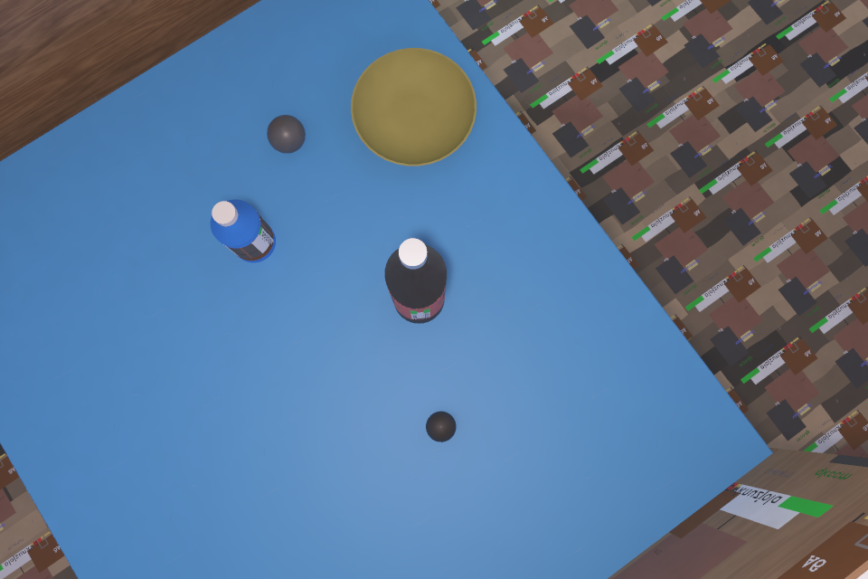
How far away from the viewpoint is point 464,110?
1064mm

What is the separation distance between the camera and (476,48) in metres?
1.901

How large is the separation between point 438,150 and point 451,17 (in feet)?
3.320

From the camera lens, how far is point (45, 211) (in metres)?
1.058

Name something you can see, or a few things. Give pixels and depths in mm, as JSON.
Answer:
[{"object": "ball", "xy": [440, 426], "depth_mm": 960}]

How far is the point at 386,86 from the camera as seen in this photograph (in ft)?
3.548

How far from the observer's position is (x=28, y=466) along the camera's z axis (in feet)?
3.258

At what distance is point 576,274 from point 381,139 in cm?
35.9

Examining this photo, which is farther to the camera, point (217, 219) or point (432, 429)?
point (432, 429)

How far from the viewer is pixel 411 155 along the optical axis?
1061 mm

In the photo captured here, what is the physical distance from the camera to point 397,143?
3.517 feet

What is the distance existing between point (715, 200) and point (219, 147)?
1.304 metres

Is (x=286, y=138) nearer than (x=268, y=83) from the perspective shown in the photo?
Yes

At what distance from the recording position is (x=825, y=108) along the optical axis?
187.0 cm

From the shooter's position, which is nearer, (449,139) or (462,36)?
(449,139)

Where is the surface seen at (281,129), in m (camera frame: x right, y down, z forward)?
(-0.223, -0.233, 1.021)

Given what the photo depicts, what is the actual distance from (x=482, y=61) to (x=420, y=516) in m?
1.315

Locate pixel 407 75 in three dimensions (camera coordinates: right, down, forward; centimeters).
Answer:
(-4.1, -33.1, 108.3)
